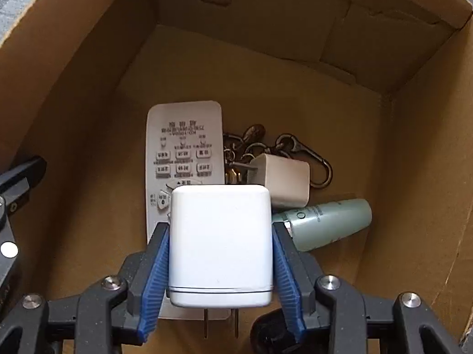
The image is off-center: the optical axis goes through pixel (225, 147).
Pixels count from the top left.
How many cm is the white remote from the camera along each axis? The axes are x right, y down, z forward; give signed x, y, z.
[-2.2, -0.7, 16.4]

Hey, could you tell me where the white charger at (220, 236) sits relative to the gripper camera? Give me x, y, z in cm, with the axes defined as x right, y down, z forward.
[0.0, 3.0, 10.4]

